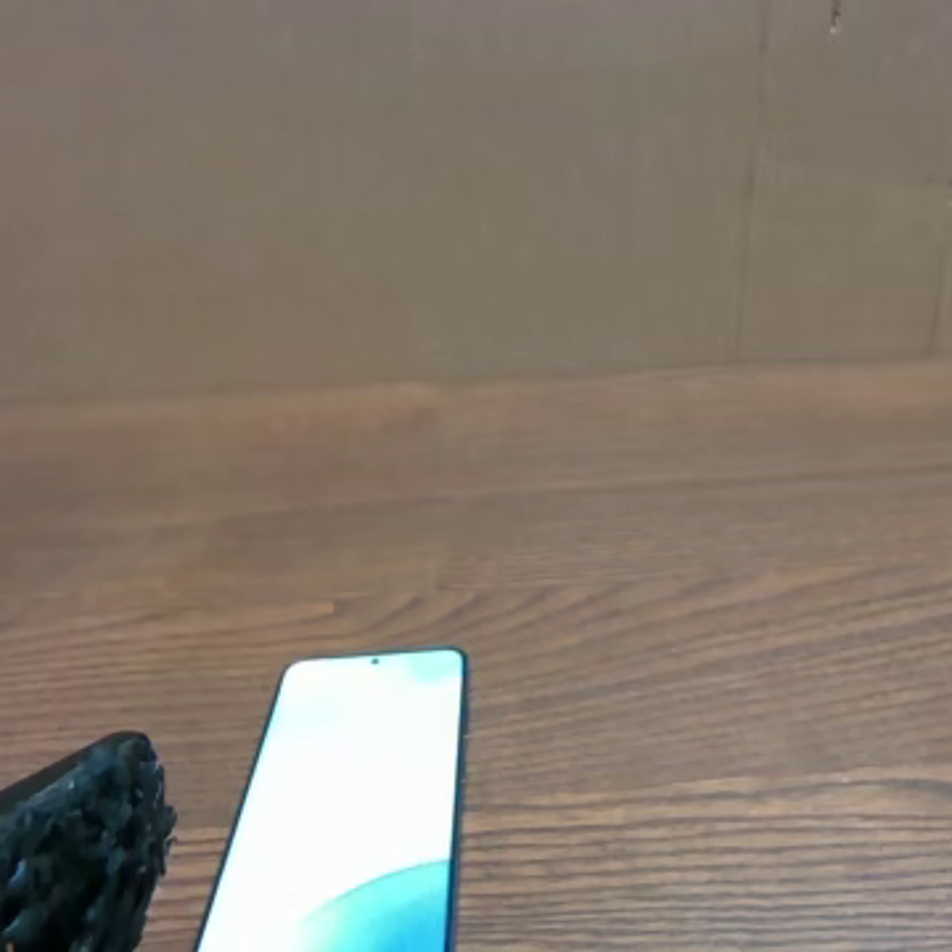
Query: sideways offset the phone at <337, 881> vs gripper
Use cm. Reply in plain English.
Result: Looks like 7.9 cm left.
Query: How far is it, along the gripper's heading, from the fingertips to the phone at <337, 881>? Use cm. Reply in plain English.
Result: Close to 11.5 cm.
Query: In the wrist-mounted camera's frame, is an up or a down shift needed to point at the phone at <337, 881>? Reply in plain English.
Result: Down, toward the phone at <337, 881>.
